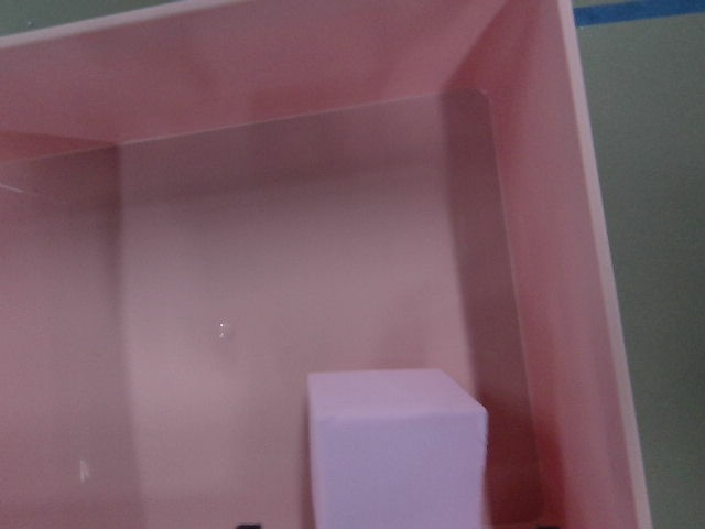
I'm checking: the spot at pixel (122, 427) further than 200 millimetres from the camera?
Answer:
Yes.
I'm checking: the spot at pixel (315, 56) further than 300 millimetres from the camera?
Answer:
No.
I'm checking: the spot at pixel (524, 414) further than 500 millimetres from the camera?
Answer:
No.
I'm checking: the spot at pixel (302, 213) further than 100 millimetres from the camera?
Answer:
Yes.
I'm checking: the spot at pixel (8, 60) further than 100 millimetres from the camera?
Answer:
Yes.
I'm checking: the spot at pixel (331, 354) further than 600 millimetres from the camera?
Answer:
No.
